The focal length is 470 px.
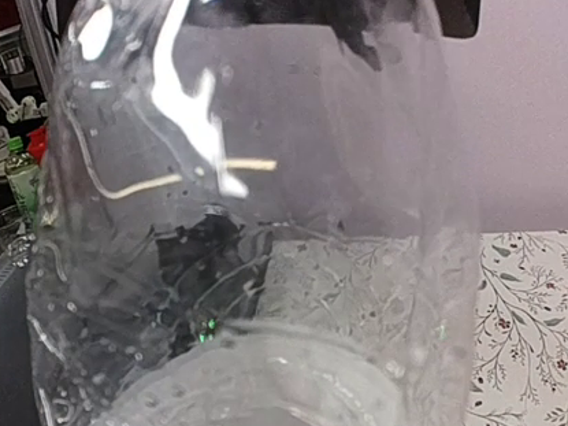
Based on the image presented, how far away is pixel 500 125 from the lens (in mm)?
644

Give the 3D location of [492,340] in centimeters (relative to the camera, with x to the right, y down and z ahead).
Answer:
(24.4, 14.3, 49.2)

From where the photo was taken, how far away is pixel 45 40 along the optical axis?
0.622 metres

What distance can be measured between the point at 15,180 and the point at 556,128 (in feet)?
3.007

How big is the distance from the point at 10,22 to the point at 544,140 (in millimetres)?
985

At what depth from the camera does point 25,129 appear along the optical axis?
111.9 centimetres

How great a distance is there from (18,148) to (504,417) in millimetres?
858

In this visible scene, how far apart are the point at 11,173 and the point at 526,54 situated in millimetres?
873

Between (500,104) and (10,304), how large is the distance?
2.712 ft

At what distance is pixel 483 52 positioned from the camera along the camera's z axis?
593 millimetres

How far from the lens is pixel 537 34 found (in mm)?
566

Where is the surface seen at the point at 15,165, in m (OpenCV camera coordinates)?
(-0.497, -0.097, 0.768)

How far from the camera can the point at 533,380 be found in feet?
1.421

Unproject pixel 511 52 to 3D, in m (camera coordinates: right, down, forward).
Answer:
(0.324, -0.229, 0.587)

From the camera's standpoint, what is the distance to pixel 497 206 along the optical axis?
710 millimetres

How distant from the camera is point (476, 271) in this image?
1.891ft

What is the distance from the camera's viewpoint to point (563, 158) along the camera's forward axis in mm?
652
